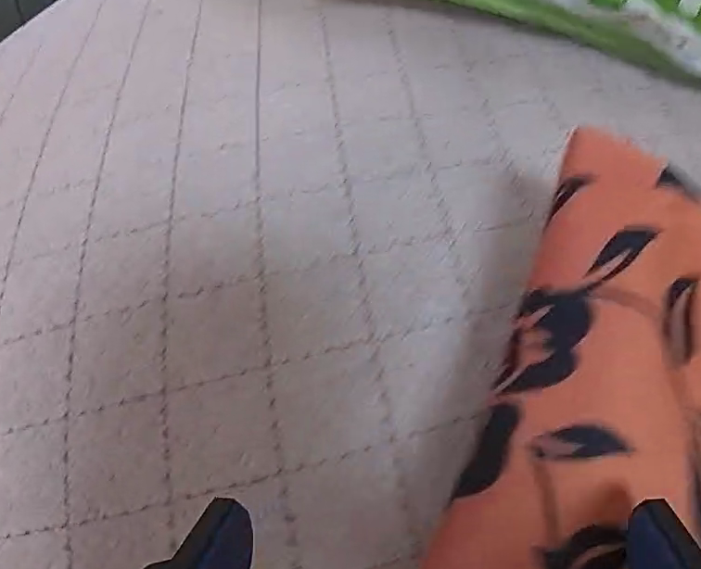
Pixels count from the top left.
<question>What's the range from the camera to the spot at (229, 422)? A rough figure will do.</question>
<answer>The spot at (229, 422) appears at a camera distance of 16 cm.</answer>
<question>How far back from the lens is the spot at (184, 144)? A rough figure will do.</question>
<answer>From the lens, the spot at (184, 144) is about 23 cm away.</answer>
<question>The spot at (125, 319) and the spot at (434, 524): which is further from the camera?</question>
<answer>Of the spot at (125, 319) and the spot at (434, 524), the one with the larger depth is the spot at (125, 319).</answer>
<question>I'd like the distance from the camera to the spot at (332, 546). A rough figure will do.</question>
<answer>The camera is separated from the spot at (332, 546) by 14 cm.</answer>
